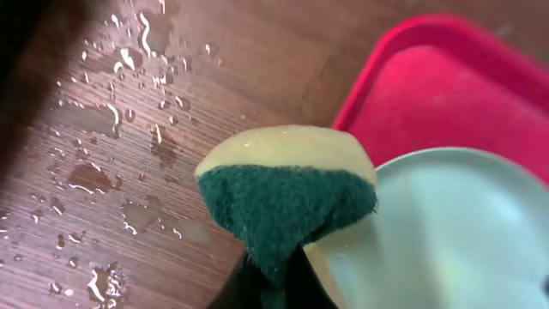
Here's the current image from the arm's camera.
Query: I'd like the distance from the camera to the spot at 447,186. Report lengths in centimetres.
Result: 18.3 cm.
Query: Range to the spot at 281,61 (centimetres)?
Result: 17.9 cm.
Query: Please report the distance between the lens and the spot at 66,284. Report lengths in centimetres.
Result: 16.3 cm.
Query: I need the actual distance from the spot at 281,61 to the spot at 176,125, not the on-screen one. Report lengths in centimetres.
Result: 7.8 cm.
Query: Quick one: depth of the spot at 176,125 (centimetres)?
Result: 17.1 cm.
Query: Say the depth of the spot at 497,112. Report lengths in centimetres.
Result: 19.0 cm.
